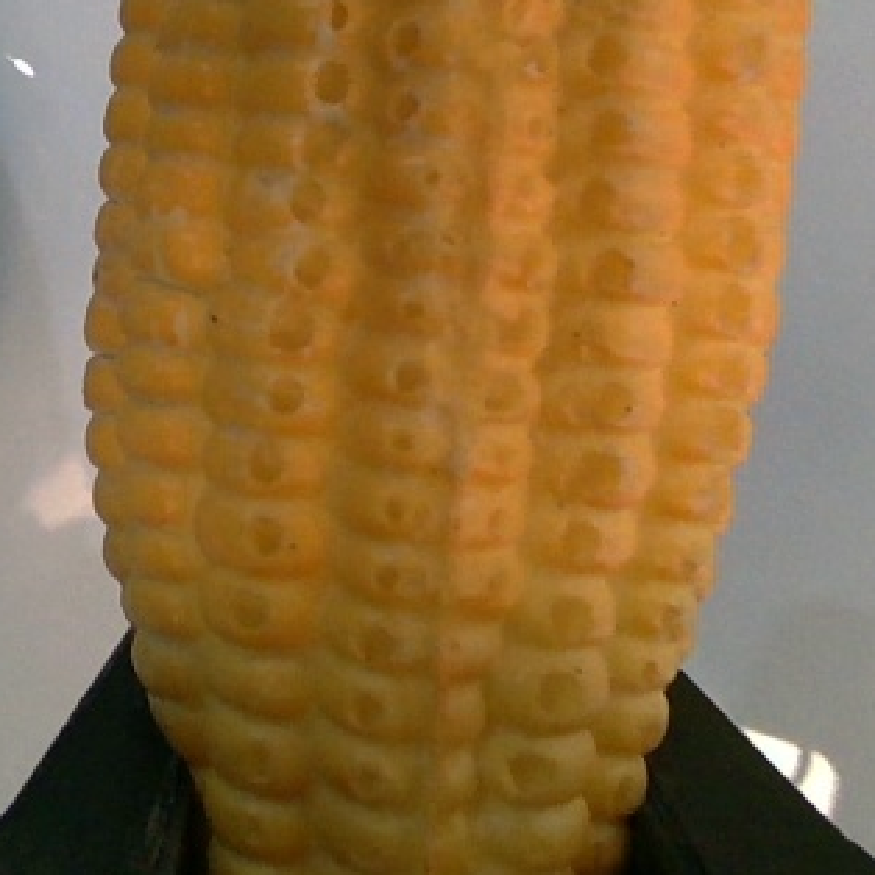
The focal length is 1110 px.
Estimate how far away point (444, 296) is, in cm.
6.3
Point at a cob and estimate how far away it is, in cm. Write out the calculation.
Position in the image: (463, 12)
Endpoints: (95, 271), (772, 331)
Span in the image = √((772 − 95)² + (331 − 271)²) = 680 px
Physical span ≈ 4.2 cm
Distance from the camera = focal length × physical span / span in the image = 1110 × 4.2 / 680 = 6.9 cm
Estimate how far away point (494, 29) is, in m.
0.063
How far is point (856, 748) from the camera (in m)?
0.246
